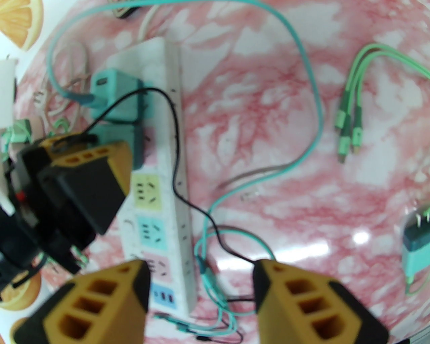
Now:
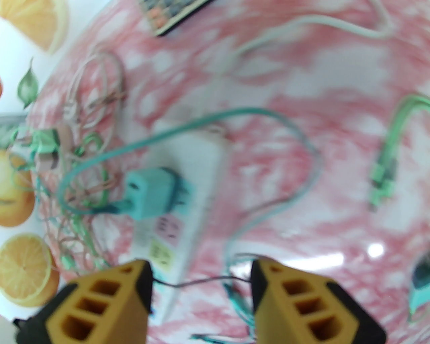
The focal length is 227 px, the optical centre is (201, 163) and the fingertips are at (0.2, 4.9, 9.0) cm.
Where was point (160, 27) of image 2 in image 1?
[121, 10]
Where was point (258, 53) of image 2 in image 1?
[209, 20]
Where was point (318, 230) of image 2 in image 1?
[284, 189]
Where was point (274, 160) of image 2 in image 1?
[228, 117]
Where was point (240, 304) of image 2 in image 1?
[210, 282]
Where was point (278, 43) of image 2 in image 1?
[227, 9]
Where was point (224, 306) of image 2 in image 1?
[196, 286]
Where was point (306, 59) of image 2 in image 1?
[253, 19]
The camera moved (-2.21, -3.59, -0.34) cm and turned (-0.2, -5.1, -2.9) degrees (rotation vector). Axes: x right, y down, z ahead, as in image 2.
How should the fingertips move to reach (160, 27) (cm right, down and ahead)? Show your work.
Match in image 1: (121, 10)
Lens distortion: too large to triangulate
Depth ≈ 22.3 cm
Right of the camera ≈ -4.7 cm
Down from the camera ≈ -15.8 cm
Offset = (right, down, depth) - fingertips = (-4.7, -15.8, 22.3) - (0.2, 4.9, 9.0) = (-4.9, -20.7, 13.3) cm
Between the fingers? no
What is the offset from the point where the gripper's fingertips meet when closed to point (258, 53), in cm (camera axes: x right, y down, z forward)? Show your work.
Match in image 1: (209, 20)
Lens distortion: too large to triangulate
Depth ≈ 18.6 cm
Right of the camera ≈ 5.4 cm
Down from the camera ≈ -10.3 cm
Offset = (right, down, depth) - fingertips = (5.4, -10.3, 18.6) - (0.2, 4.9, 9.0) = (5.2, -15.2, 9.6) cm
Between the fingers? no
